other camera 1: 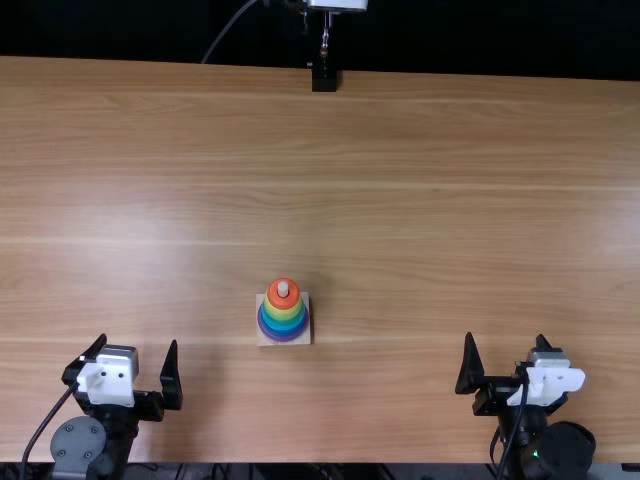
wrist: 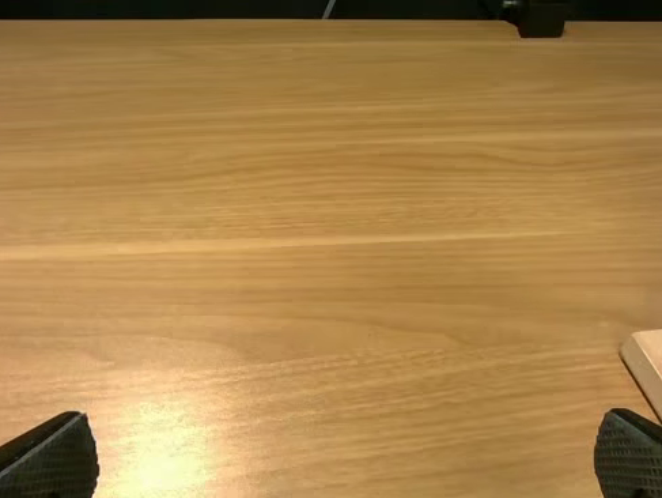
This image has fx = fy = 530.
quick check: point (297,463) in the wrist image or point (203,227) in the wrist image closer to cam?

point (297,463) in the wrist image

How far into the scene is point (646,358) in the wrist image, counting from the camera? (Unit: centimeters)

approx. 23.9 cm

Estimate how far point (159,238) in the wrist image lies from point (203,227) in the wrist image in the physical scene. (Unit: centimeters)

approx. 2.6 cm

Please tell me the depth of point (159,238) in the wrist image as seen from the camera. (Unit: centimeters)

approx. 31.1 cm

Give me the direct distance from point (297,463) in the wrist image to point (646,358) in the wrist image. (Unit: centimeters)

approx. 16.5 cm

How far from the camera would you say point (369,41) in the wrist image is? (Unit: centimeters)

approx. 53.4 cm

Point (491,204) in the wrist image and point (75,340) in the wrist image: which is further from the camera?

point (491,204) in the wrist image

